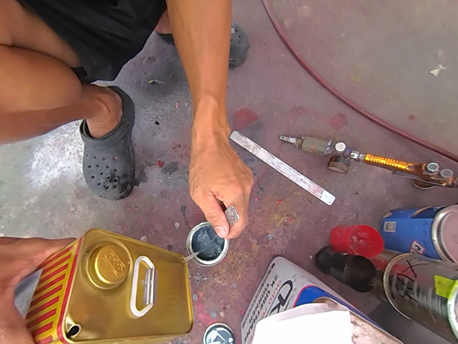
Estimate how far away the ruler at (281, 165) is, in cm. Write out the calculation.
Edges: (231, 133), (333, 202)
True size ~ 29.4 cm
Size in pixels = sqrt((333 - 231)**2 + (202 - 133)**2) = 123 px
Focal length ~ 210 px
Distance from the camera = focal length * true size / size in pixels = 210 * 29.4 / 123 = 50.2 cm
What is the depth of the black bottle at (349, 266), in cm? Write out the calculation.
Edges: (316, 253), (374, 284)
True size ~ 12.5 cm
Size in pixels = sqrt((374 - 316)**2 + (284 - 253)**2) = 66 px
Distance from the camera = focal length * true size / size in pixels = 210 * 12.5 / 66 = 39.8 cm
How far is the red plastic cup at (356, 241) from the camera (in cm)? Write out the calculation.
Edges: (330, 233), (384, 245)
True size ~ 10.6 cm
Size in pixels = sqrt((384 - 330)**2 + (245 - 233)**2) = 55 px
Distance from the camera = focal length * true size / size in pixels = 210 * 10.6 / 55 = 40.5 cm
